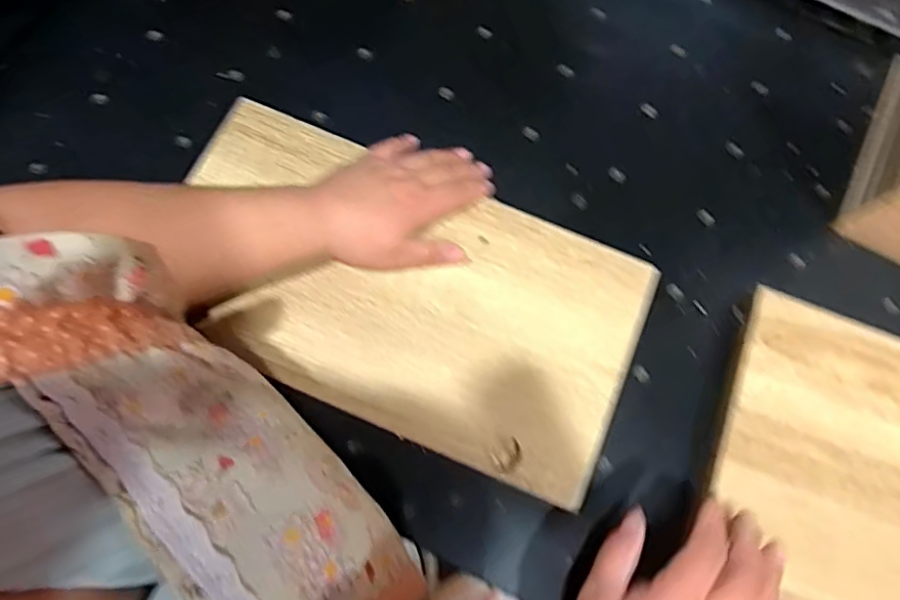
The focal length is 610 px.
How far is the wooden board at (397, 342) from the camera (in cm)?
46.3
